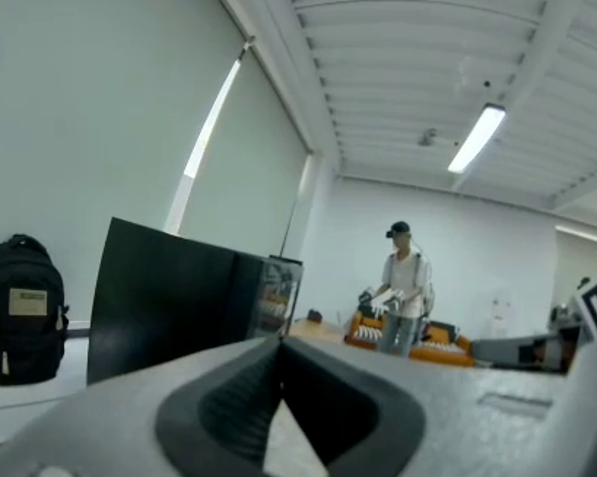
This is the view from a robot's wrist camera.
So how far away from us is the surface at <127, 273> in this picture? (in meters)
Answer: roughly 0.37 m
Can you tell how much farther the camera is from the surface at <314, 210> than from the surface at <110, 121>? (in meters)
Answer: roughly 2.31 m
Find the depth of the surface at <237, 312>. (in meters)
Answer: roughly 0.32 m
Estimate the camera's range to the surface at <431, 172>. (in meters)
Answer: roughly 3.32 m
How far is the surface at <234, 67> away from the surface at <237, 312>? (in meters)
Answer: roughly 1.71 m
